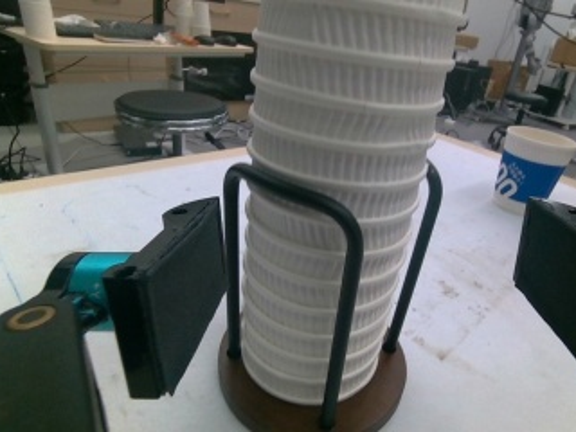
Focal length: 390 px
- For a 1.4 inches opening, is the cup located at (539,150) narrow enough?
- no
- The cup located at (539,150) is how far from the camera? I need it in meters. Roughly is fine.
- 0.43 meters
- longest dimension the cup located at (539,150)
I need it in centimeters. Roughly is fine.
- 11 centimeters
